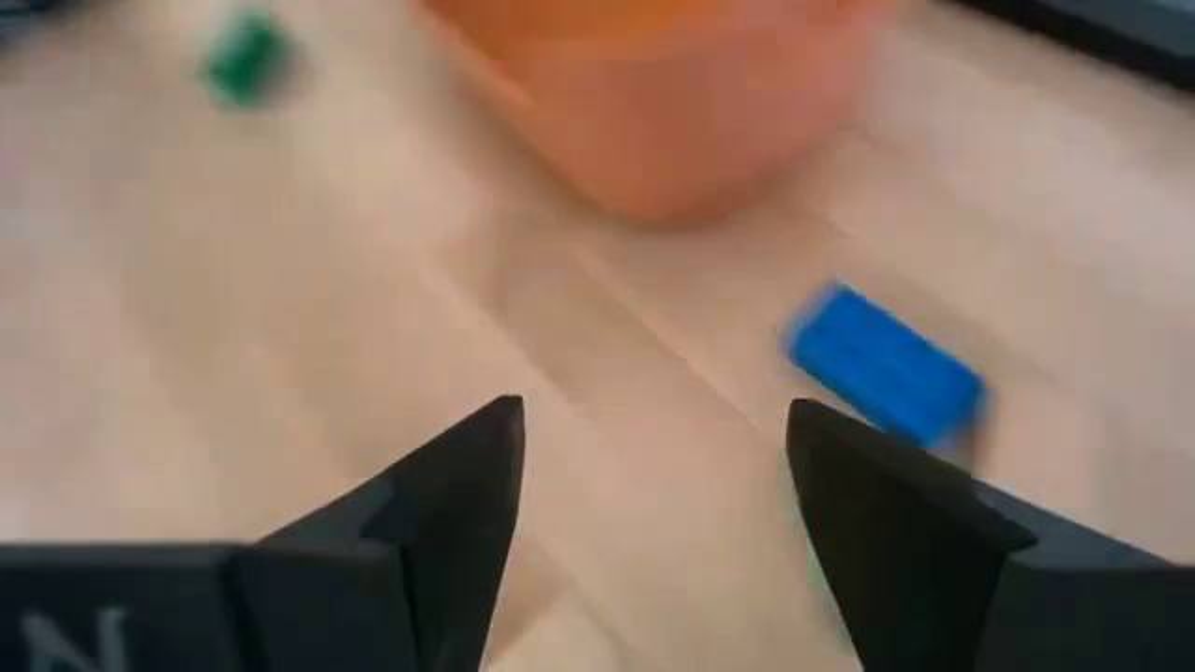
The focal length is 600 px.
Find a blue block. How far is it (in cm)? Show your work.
Location: (915, 391)
Endpoints: (807, 319), (964, 424)
Size in pixels = sqrt((964 - 807)**2 + (424 - 319)**2) = 189 px
Physical size ~ 6.5 cm
Depth = focal length * physical size / size in pixels = 600 * 6.5 / 189 = 20.6 cm
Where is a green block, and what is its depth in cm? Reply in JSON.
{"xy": [247, 56], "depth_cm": 39.2}
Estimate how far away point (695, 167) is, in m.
0.232
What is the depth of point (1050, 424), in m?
0.214
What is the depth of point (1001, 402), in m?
0.219
